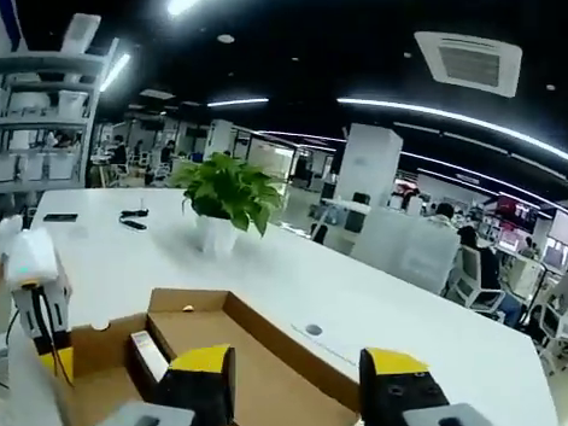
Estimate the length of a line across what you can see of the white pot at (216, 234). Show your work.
Physical size ≈ 12.7 cm
Opposite edges: (197, 234), (235, 240)
Apparent size = √((235 - 197)² + (240 - 234)²) = 38 px
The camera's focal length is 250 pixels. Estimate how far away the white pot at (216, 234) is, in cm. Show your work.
Distance from the camera = focal length · physical size / apparent size = 250 · 12.7 / 38 = 83.6 cm
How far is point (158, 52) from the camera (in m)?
2.741
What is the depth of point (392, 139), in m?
4.733
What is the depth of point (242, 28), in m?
2.127
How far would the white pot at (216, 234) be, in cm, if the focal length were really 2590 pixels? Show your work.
Distance from the camera = focal length · physical size / apparent size = 2590 · 12.7 / 38 = 865.6 cm
